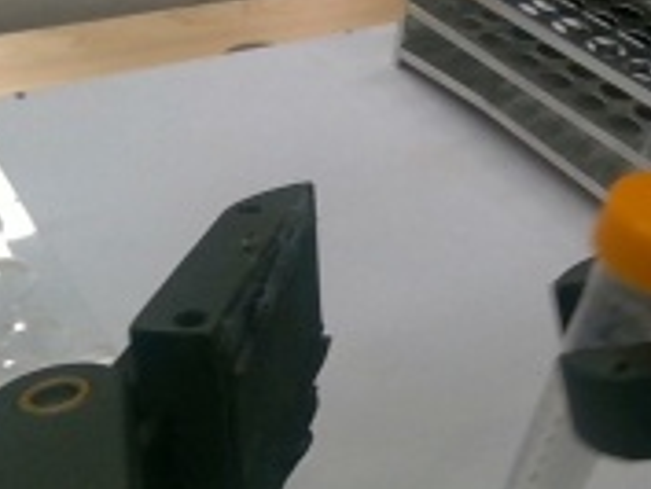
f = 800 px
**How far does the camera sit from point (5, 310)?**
around 211 millimeters

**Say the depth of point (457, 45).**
around 450 millimeters

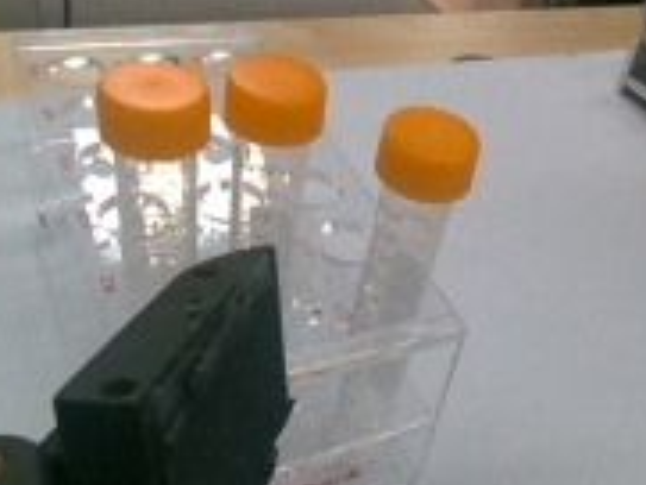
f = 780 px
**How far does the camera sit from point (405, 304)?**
around 188 millimeters

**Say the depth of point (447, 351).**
around 190 millimeters

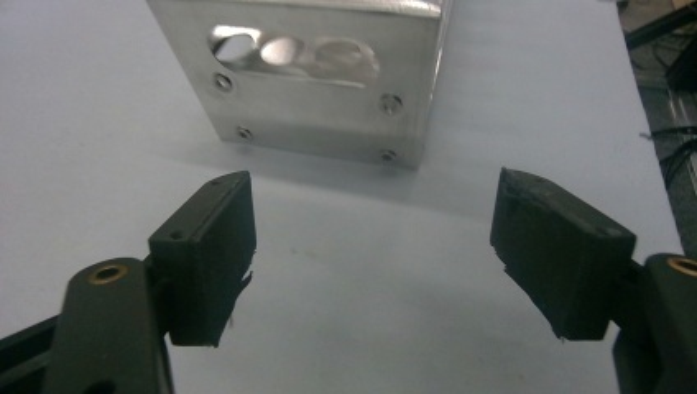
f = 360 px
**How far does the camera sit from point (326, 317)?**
around 129 millimeters

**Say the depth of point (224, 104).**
around 158 millimeters

